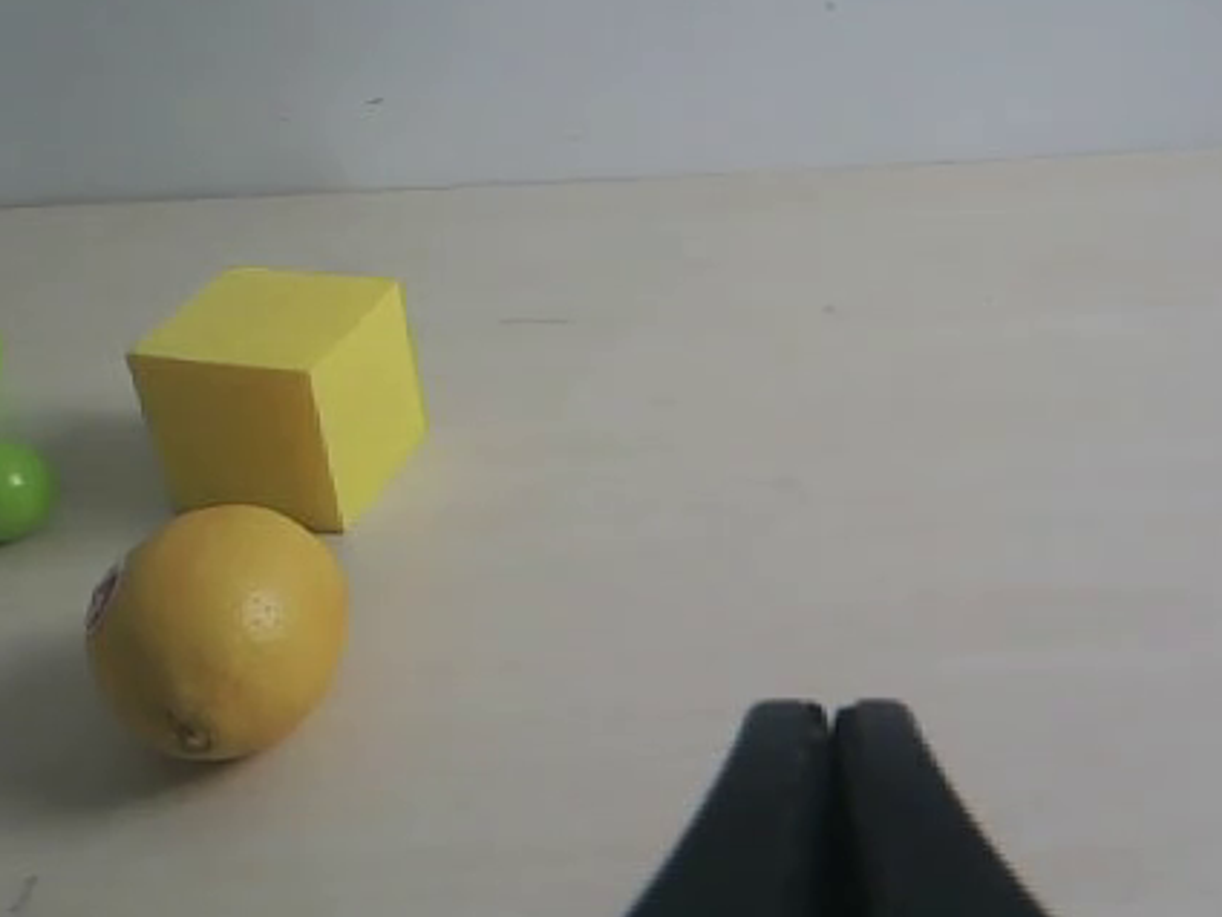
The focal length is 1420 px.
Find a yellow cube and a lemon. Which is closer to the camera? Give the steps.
Yellow cube: at (281, 396), depth: about 42.0 cm
Lemon: at (217, 627), depth: about 33.3 cm
Depths: 33.3 < 42.0
Closer to the camera: lemon
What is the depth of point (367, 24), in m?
0.624
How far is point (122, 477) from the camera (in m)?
0.468
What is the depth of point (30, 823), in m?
0.345
